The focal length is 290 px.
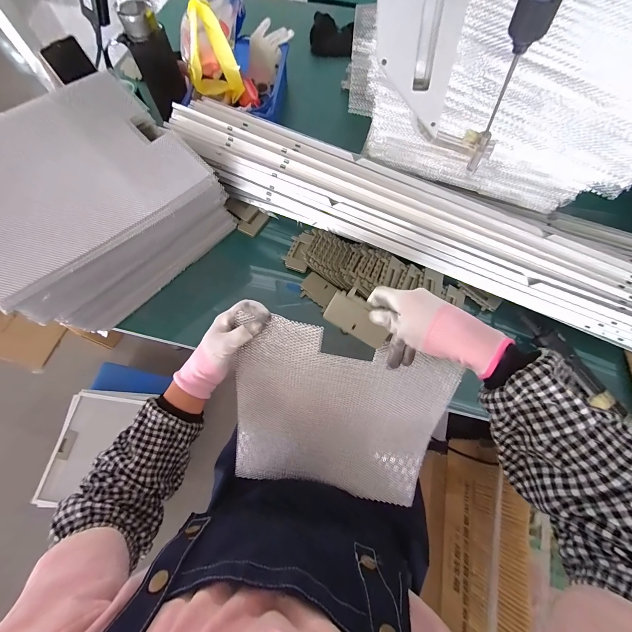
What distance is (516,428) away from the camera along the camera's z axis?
0.922 feet

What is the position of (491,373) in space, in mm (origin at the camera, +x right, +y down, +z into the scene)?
(167, 55, 280)

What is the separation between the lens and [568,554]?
0.828 ft

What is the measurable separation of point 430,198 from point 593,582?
51.5cm

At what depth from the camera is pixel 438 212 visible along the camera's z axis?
0.536m

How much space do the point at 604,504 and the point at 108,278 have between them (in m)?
0.647

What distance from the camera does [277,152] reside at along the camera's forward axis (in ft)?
1.691

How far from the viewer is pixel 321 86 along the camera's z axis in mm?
885

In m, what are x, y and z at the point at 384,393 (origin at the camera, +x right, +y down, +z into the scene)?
(0.103, 0.115, 0.438)

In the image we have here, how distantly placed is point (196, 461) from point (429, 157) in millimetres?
1161

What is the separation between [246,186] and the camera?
554mm

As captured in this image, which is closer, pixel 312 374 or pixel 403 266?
pixel 312 374

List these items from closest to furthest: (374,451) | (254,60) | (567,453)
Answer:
1. (567,453)
2. (374,451)
3. (254,60)

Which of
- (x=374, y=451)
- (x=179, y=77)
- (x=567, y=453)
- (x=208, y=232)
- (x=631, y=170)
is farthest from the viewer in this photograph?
(x=179, y=77)

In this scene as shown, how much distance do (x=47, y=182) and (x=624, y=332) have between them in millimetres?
990

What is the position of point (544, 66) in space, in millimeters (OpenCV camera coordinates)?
(249, -272, 320)

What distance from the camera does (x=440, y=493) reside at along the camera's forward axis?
2.689 feet

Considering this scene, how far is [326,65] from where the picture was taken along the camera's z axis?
86.3 centimetres

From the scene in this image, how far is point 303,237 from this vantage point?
1.963ft

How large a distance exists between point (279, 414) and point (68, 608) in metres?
0.313

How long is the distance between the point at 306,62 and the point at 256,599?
1.155m

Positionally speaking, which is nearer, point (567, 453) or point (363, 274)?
point (567, 453)

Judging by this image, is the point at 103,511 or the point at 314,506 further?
the point at 314,506
